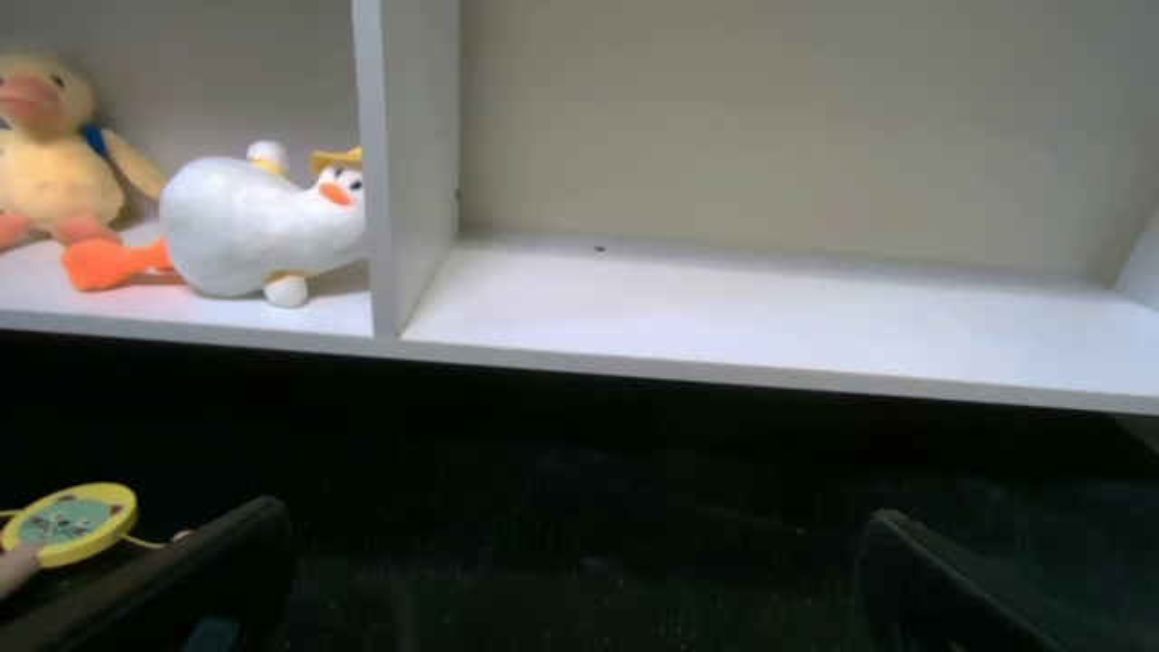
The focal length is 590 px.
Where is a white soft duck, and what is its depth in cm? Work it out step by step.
Pixel: (256, 232)
Edges: (210, 293), (221, 158)
Size in pixels = √((221 - 210)² + (293 - 158)²) = 135 px
Actual size ≈ 8.3 cm
Distance from the camera = focal length · actual size / size in pixels = 590 · 8.3 / 135 = 36.3 cm
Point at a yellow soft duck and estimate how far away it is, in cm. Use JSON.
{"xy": [62, 196], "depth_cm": 41.3}
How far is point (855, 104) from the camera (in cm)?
46.5
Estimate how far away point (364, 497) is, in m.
0.360
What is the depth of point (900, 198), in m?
0.499
